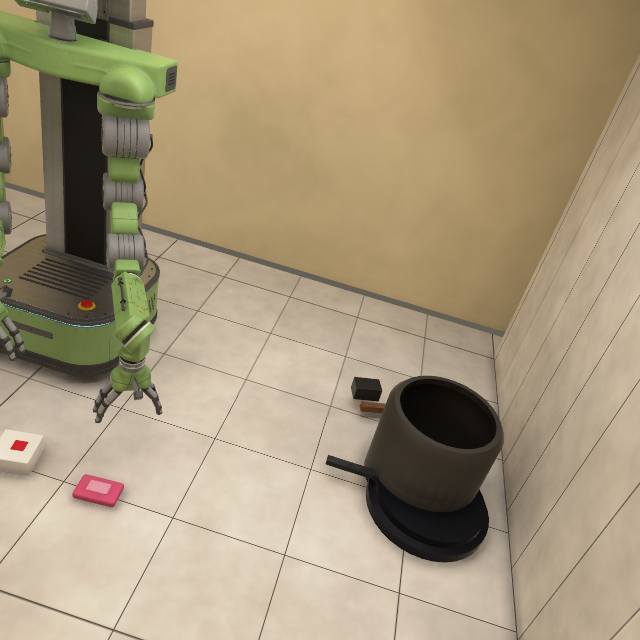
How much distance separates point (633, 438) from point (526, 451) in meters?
0.59

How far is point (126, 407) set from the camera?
1.75 meters

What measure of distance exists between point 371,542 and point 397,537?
0.232ft

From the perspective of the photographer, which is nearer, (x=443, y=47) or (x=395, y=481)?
(x=395, y=481)

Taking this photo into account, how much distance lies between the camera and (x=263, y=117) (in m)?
2.37

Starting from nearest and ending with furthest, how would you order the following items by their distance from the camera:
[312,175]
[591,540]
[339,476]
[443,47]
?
1. [591,540]
2. [339,476]
3. [443,47]
4. [312,175]

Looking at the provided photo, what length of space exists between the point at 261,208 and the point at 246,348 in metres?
0.75

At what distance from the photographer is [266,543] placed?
1.47m

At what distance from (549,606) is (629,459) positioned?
405 millimetres

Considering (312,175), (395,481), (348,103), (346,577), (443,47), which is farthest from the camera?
(312,175)

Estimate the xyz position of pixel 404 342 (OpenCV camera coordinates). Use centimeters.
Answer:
(34.8, 9.3, 238.5)

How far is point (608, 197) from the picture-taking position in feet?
5.57

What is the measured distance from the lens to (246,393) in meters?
1.92

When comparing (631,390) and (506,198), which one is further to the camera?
(506,198)

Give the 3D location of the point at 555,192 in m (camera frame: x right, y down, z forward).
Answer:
(0.927, -0.502, 2.280)

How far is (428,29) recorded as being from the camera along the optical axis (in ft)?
6.84

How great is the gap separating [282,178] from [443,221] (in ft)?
2.33

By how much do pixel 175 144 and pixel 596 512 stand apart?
2.12 meters

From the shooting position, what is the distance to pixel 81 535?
4.538ft

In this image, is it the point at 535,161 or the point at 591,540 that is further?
the point at 535,161

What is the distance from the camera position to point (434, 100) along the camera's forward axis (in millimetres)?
2202

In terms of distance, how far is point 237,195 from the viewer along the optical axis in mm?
2568

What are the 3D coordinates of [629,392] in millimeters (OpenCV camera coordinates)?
(660, 155, 1234)
